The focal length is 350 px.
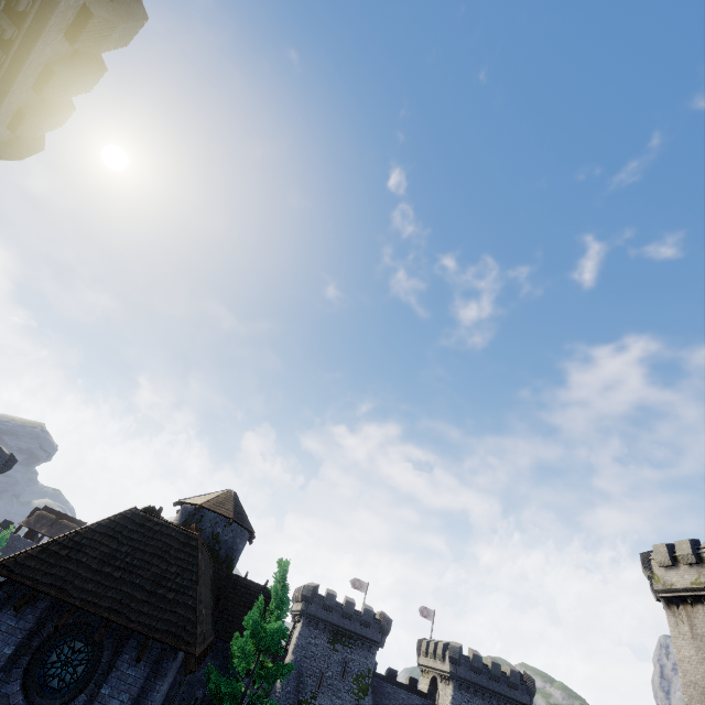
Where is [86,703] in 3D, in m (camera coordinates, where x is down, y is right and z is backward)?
(10.29, -7.80, -10.34)

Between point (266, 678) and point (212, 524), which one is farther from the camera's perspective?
point (212, 524)

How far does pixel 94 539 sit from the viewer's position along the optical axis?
13.0 meters

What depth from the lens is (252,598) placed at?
2300 centimetres

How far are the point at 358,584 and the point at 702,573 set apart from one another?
41321mm

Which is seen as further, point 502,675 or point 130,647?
point 502,675

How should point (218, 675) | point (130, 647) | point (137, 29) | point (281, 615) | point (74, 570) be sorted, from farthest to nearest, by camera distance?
1. point (281, 615)
2. point (218, 675)
3. point (74, 570)
4. point (130, 647)
5. point (137, 29)

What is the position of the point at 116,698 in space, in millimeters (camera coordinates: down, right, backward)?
(10143, -6918, -10320)

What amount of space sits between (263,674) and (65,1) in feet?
71.0

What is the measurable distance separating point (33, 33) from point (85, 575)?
1560 centimetres

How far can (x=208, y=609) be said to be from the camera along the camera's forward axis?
17.2m

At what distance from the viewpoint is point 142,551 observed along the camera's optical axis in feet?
43.5

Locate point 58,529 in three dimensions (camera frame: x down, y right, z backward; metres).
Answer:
(22.41, -37.22, -44.69)

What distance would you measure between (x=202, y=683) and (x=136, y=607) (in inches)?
504

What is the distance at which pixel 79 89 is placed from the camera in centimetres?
1136

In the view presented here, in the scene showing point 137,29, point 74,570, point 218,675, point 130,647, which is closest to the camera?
point 137,29

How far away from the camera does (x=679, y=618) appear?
30.1 m

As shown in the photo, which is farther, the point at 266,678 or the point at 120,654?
the point at 266,678

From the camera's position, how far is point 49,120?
12.1 metres

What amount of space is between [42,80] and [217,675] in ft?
66.9

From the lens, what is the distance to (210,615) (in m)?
18.6

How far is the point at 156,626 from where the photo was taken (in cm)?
1134

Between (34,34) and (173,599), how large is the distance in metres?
16.7
